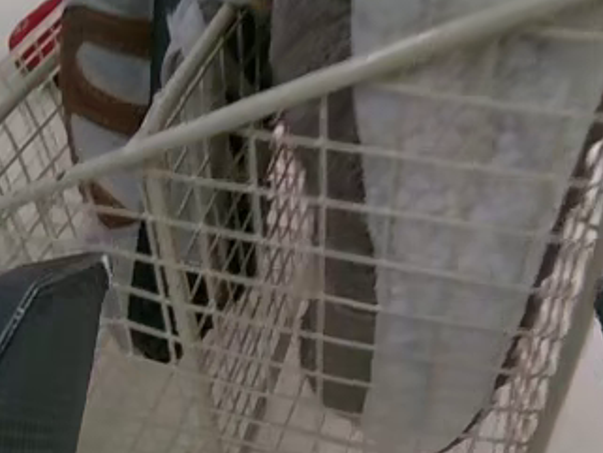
What's the depth of the spot at pixel (466, 138) in this frame (centimetres)? Reply in plain English.
The spot at pixel (466, 138) is at a depth of 13.3 centimeters.

The spot at pixel (464, 374) or the spot at pixel (502, 235), farther from camera? Reply in plain English.
Measured from the camera, the farther of the spot at pixel (464, 374) and the spot at pixel (502, 235) is the spot at pixel (464, 374).

Any idea how far the spot at pixel (455, 160) is from the spot at pixel (502, 235) (centimetres)? Reply in plain English.
Between the spot at pixel (455, 160) and the spot at pixel (502, 235), the distance is 1.9 centimeters.

Find the real distance, not the image one, between the spot at pixel (464, 374) and the spot at pixel (459, 136). In centimetres, please. Reply in plain English.
A straight line from the spot at pixel (464, 374) to the spot at pixel (459, 136) would be 6.3 centimeters long.

How far is the spot at pixel (83, 380) away from the spot at pixel (496, 264) (centimetres)? Reply in plain English.
The distance separating the spot at pixel (83, 380) and the spot at pixel (496, 264) is roughly 8.8 centimeters.

